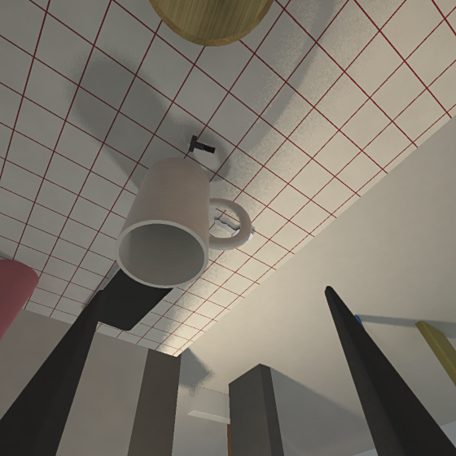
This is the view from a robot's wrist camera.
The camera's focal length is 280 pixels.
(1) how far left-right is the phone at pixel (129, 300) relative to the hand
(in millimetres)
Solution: 121 to the left
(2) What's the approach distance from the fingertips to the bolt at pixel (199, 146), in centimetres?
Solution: 14.9
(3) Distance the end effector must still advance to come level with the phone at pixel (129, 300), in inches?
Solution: 5.6
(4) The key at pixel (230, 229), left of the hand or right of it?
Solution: right
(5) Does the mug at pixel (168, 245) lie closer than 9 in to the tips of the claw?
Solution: yes
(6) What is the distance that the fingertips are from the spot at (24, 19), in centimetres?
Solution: 23.2
